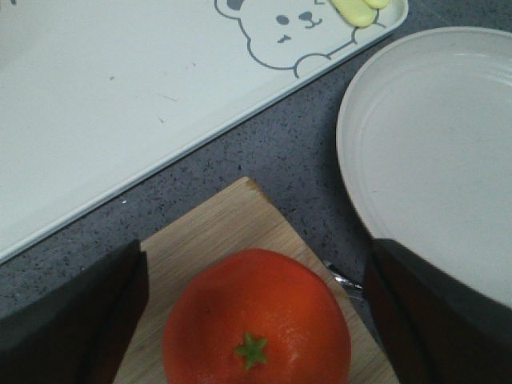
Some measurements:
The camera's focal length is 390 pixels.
In which lateral direction, left or right, does the plate located at (424, 140) sit relative to the gripper?
right
What is the fingertip distance to the cutting board located at (238, 219), in m? Roughly is fine. Digits only.
0.08
Estimate how much forward motion is left before the fingertips draw even with the plate located at (424, 140). In m, please. Roughly is fine. Digits only.
0.13
